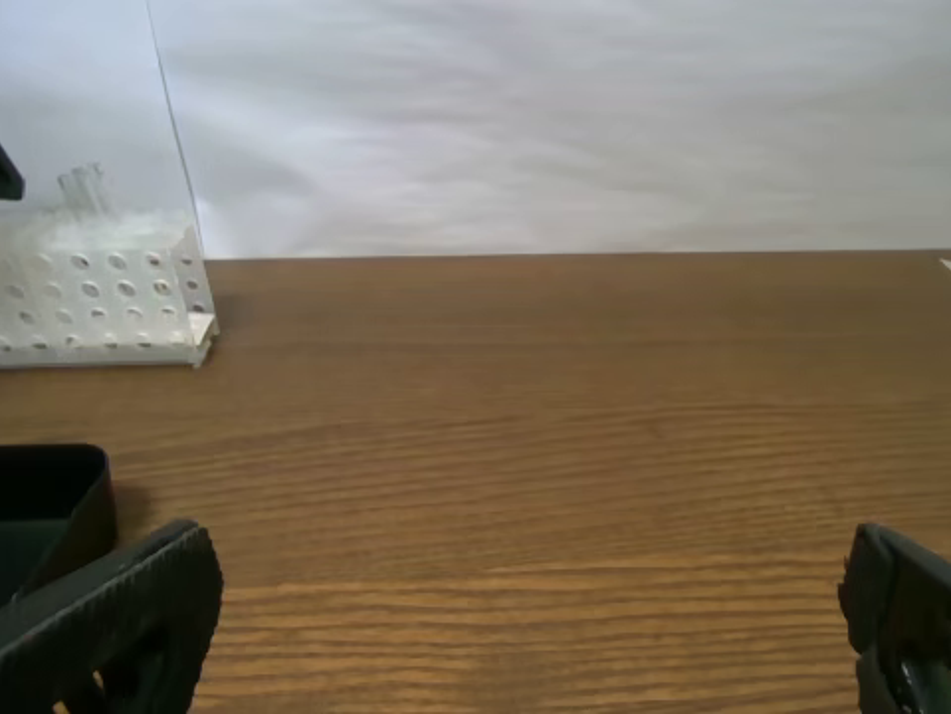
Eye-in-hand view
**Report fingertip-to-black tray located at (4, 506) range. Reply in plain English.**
About 348 mm straight-line.

